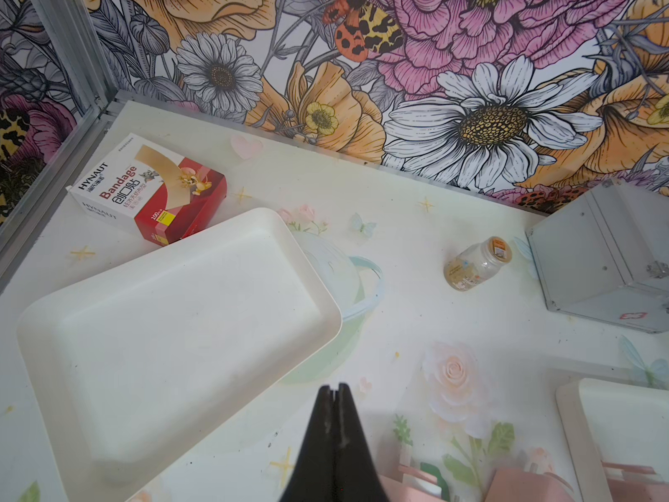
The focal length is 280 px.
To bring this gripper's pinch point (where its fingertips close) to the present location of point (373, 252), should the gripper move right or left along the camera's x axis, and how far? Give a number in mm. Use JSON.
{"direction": "right", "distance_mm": 60}

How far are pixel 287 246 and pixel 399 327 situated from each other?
0.193 meters

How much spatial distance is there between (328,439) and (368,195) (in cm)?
45.1

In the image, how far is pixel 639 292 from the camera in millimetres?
404

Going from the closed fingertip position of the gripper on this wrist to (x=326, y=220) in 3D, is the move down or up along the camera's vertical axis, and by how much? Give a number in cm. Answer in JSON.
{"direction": "up", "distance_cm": 9.4}

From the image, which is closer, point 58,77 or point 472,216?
point 58,77

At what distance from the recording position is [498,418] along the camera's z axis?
38.6cm

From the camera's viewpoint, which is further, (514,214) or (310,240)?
(514,214)

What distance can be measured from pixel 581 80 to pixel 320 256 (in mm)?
450

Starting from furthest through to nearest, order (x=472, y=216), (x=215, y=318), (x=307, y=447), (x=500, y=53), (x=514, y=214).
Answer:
1. (x=514, y=214)
2. (x=472, y=216)
3. (x=500, y=53)
4. (x=215, y=318)
5. (x=307, y=447)

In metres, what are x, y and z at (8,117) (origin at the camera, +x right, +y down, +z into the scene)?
(-0.399, -0.153, 0.343)

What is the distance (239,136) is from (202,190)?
0.517 feet

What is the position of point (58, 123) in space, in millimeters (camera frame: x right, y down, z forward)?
(-412, -179, 418)

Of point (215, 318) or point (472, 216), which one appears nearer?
point (215, 318)

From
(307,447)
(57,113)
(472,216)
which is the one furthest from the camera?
(472,216)

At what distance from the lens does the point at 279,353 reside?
0.342 m

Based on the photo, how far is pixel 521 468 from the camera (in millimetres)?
366

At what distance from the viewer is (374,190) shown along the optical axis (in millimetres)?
507

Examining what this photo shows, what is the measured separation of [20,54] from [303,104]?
357 mm

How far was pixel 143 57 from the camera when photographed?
0.432m

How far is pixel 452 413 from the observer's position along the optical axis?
0.371 metres

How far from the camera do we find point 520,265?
528mm

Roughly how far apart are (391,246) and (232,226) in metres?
0.247

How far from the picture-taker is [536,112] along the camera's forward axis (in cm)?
44.6

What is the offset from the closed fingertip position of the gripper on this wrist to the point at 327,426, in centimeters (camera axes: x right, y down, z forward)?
(-0.3, -0.5, -2.1)

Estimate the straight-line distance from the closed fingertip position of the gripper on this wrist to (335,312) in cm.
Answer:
25.5

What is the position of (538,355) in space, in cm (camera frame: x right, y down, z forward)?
(32.5, 15.5, 45.0)
